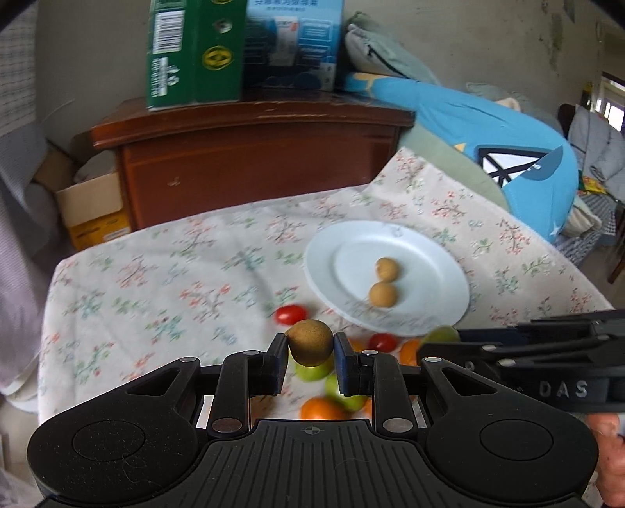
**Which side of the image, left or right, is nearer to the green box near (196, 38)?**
left

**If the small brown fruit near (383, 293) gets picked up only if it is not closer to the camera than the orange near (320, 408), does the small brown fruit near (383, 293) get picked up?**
yes

